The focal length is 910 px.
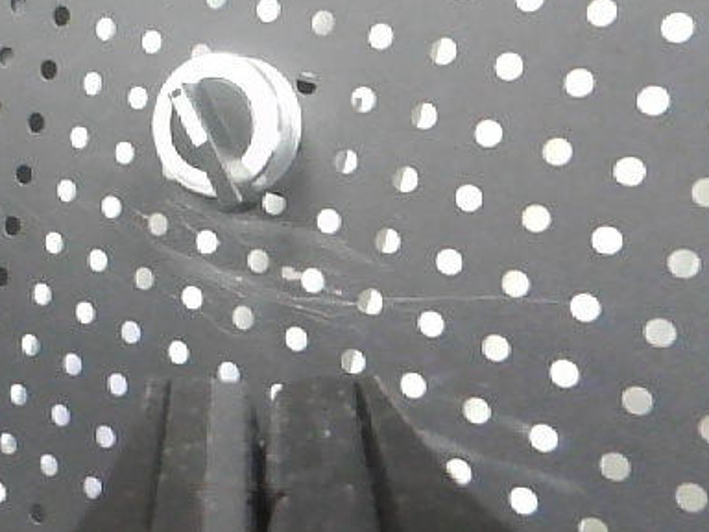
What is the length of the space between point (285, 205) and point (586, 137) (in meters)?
0.073

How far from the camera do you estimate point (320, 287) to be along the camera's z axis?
22.8 cm

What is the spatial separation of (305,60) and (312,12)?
0.012m

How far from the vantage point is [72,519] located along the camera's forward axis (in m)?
0.261

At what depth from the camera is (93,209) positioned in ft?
0.809

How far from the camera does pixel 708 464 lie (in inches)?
7.96

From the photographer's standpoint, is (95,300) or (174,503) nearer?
(174,503)

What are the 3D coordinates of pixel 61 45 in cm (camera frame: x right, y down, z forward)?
(-8.1, -6.1, 24.4)

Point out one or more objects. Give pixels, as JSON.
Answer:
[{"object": "toggle switch", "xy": [228, 128]}]

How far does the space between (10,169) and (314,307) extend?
100mm

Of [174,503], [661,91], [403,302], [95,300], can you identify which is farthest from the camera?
[95,300]

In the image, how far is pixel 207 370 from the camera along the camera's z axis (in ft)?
0.792

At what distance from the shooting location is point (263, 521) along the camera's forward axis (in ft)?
0.292

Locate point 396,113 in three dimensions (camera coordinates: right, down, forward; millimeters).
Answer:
(10, -36, 217)

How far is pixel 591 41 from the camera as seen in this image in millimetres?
201

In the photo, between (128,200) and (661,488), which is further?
(128,200)

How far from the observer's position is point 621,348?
8.10 inches

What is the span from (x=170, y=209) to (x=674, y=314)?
0.408 ft
